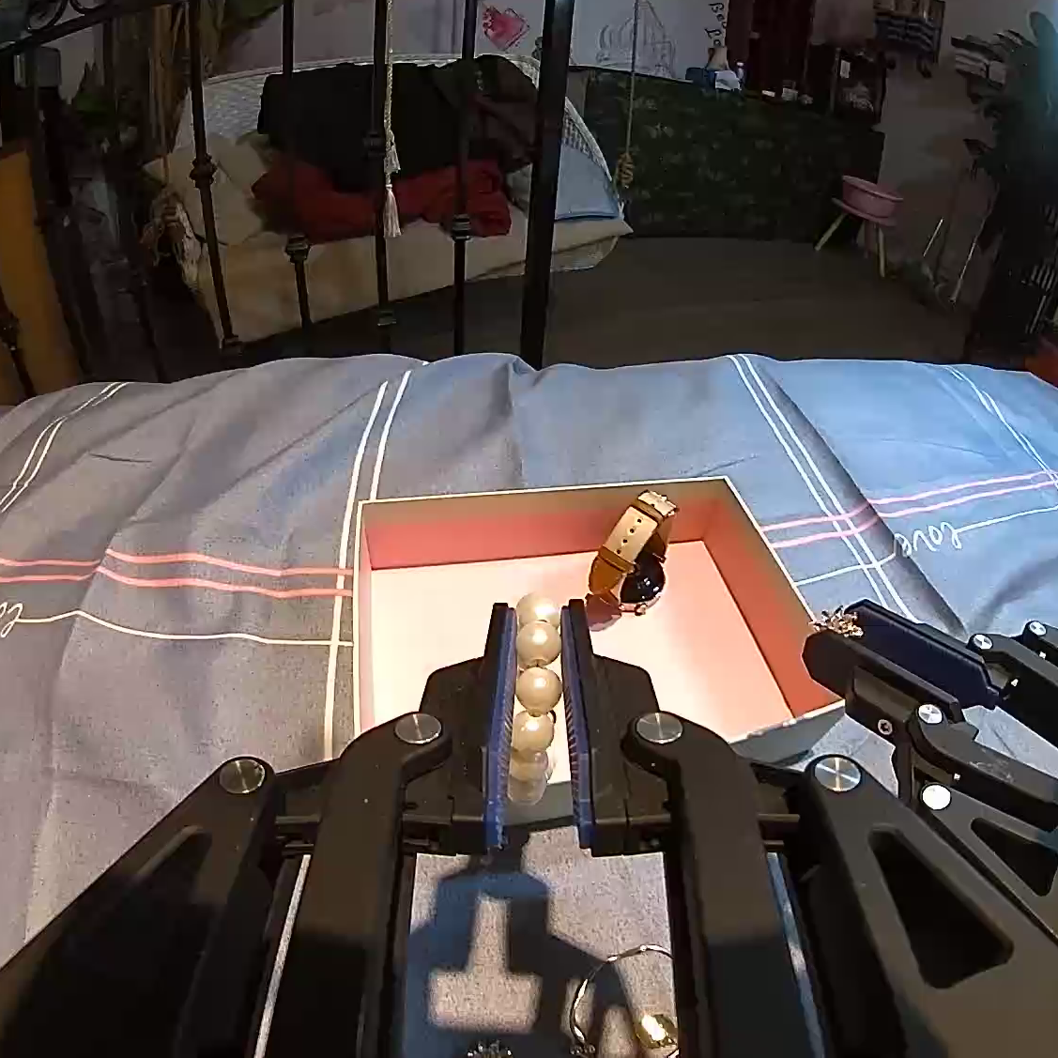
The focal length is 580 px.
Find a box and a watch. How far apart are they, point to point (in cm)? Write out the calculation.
Box: at (728, 627), depth ≈ 28.9 cm
Watch: at (638, 547), depth ≈ 26.3 cm
Offset in the image plane ≈ 7.2 cm
Depth offset = 28.9 − 26.3 = 2.6 cm
Distance = √(offset in the image plane² + depth offset²) = √(7.2² + 2.6²) = 7.7 cm
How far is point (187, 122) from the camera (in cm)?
109.1
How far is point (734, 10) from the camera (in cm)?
209.1
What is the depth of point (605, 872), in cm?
18.3
